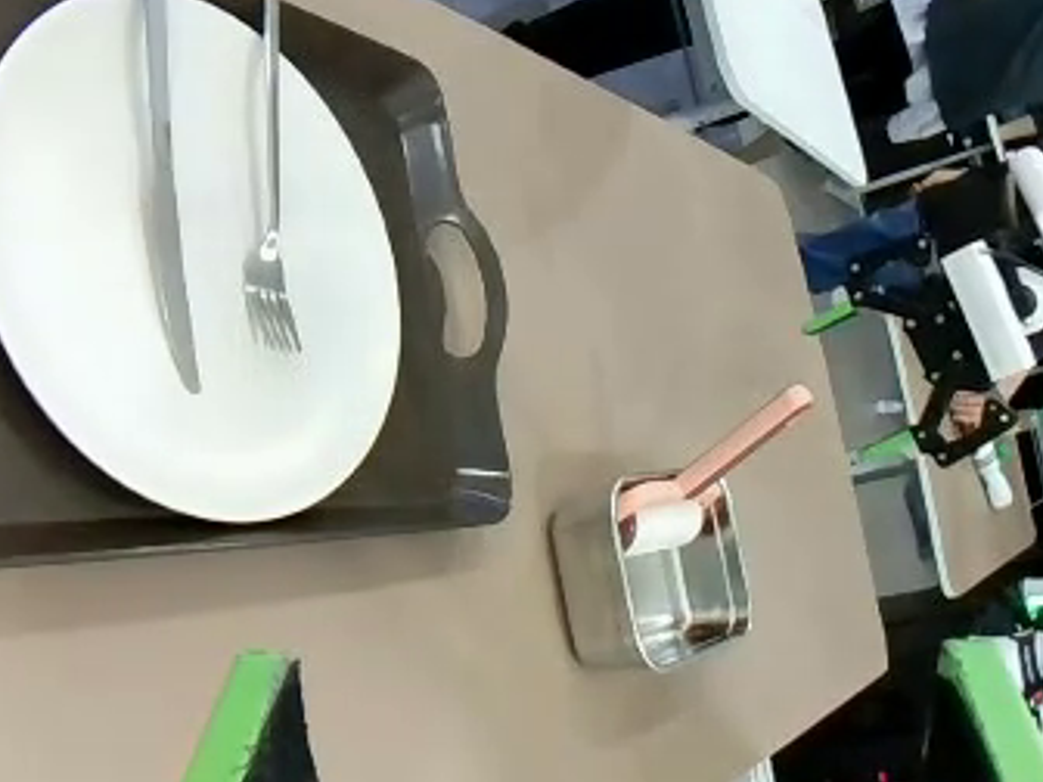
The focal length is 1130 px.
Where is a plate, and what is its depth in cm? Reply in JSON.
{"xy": [274, 435], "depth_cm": 50.5}
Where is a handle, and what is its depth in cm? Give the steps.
Position in the image: (799, 398)
Edges: (678, 492), (804, 391)
Span in the image = √((804 - 678)² + (492 - 391)²) = 161 px
Physical span ≈ 10.8 cm
Depth = focal length × physical span / span in the image = 1130 × 10.8 / 161 = 75.8 cm
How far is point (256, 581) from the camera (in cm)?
49.4
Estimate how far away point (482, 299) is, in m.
0.72
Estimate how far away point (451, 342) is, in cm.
68.0
